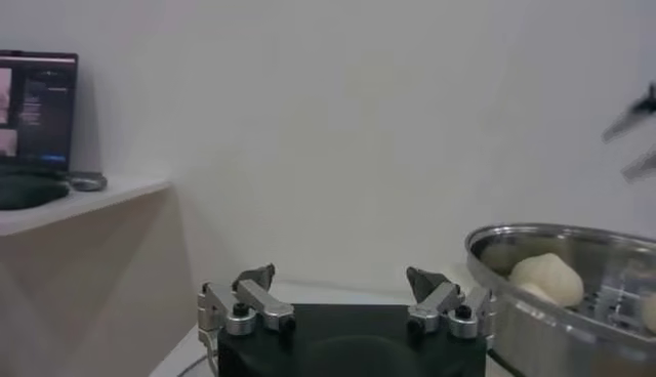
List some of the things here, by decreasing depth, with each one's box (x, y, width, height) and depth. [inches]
black laptop: [0, 50, 78, 122]; 28.3 in
small gray object: [68, 172, 40, 20]; 23.1 in
dark rounded object: [0, 172, 70, 39]; 18.7 in
white steamed bun: [509, 253, 75, 53]; 15.2 in
stainless steel steamer pot: [465, 223, 191, 154]; 8.5 in

